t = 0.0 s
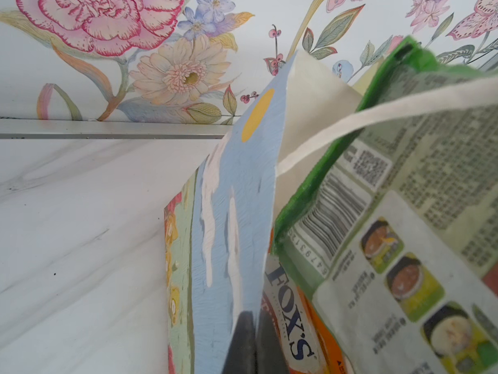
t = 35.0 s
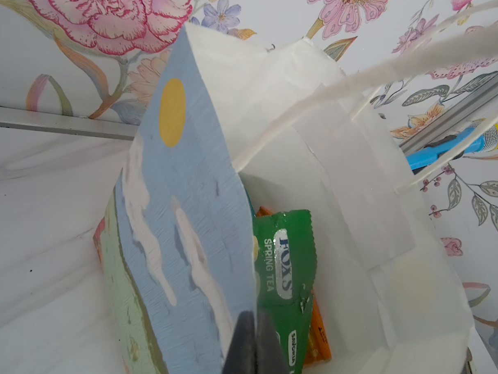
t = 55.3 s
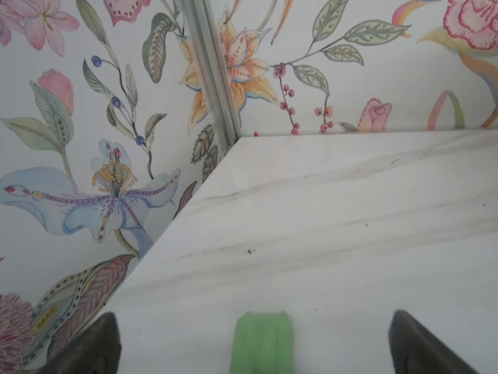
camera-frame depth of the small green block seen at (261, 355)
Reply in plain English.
It's 20.1 centimeters away.
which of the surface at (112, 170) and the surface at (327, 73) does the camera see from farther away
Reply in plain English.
The surface at (327, 73) sits farther back.
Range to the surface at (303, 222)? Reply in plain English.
The surface at (303, 222) sits about 31.3 centimeters away.
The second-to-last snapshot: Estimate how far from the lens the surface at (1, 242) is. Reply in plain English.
27.6 centimeters from the camera.
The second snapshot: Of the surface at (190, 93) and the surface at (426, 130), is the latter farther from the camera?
yes
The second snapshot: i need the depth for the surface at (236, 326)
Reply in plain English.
The surface at (236, 326) sits about 8.8 centimeters away.
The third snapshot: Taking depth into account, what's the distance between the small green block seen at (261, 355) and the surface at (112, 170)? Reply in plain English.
Just about 27.1 centimeters.
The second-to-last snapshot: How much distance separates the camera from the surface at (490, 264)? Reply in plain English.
About 63.2 centimeters from the camera.
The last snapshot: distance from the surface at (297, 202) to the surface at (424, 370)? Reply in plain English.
Estimated: 26.5 centimeters.
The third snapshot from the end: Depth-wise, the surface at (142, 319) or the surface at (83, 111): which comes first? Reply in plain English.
The surface at (142, 319), by the look of it.
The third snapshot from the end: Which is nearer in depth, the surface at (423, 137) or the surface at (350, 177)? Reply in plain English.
The surface at (423, 137) is nearer the lens.
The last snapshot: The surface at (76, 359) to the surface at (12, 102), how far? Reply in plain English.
It's about 27.3 centimeters.
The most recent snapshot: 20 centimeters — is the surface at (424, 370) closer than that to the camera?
yes
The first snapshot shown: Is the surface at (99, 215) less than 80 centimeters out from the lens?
yes
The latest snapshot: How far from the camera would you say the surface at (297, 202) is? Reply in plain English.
34.1 centimeters from the camera.
